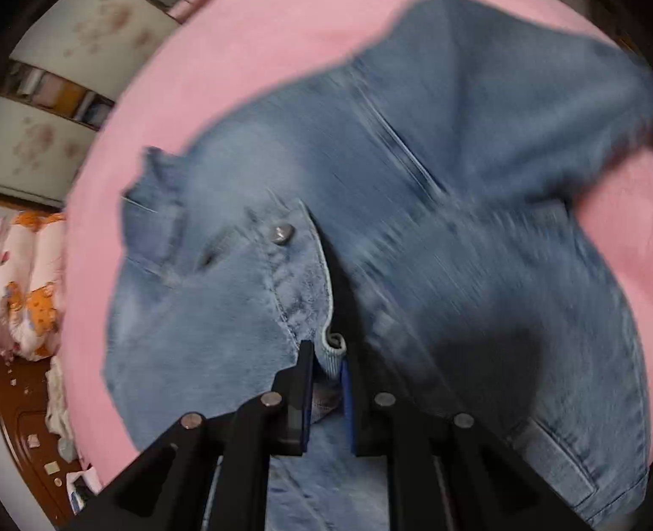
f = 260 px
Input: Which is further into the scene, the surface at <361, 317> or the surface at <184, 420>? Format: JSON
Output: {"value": "surface at <361, 317>"}
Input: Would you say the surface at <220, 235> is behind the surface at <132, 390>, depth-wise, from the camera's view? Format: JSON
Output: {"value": false}
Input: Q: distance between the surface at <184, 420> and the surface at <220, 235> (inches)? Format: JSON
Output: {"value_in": 6.4}
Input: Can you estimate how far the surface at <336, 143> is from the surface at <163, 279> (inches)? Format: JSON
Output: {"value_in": 8.3}
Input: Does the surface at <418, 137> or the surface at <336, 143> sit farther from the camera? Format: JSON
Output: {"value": "surface at <336, 143>"}
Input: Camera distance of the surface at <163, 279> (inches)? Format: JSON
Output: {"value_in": 9.2}
